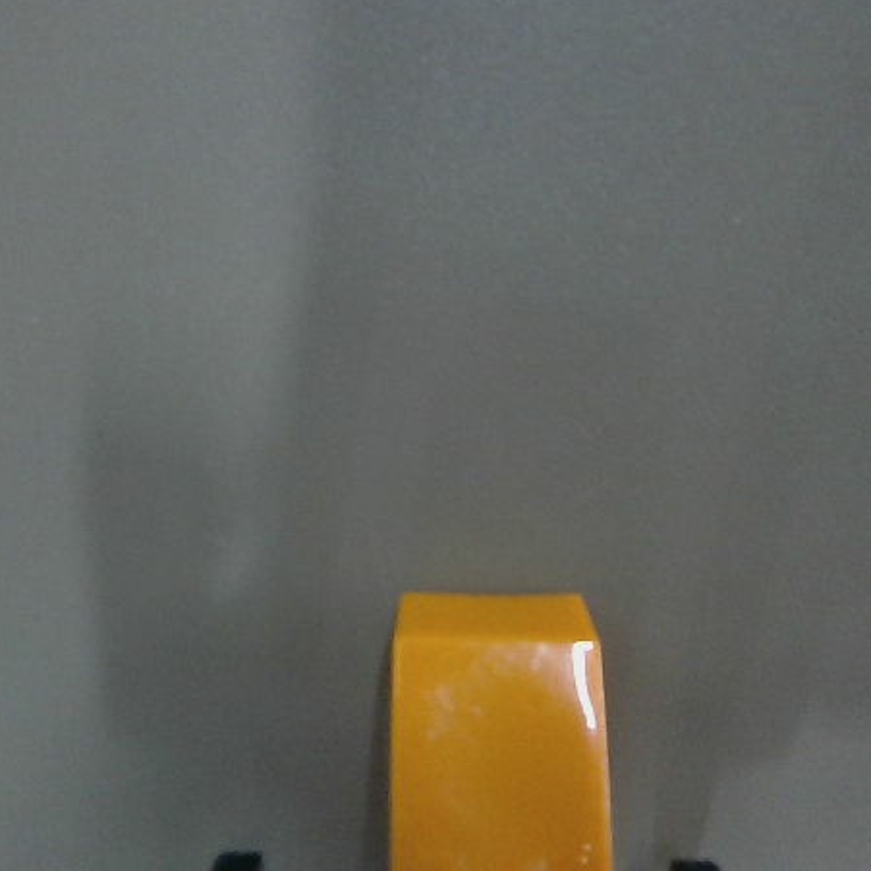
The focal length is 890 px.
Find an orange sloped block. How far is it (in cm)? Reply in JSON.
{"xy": [497, 676], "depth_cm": 13.3}
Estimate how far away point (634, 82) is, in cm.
14.4
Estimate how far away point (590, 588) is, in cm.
15.8
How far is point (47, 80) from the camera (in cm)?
15.0
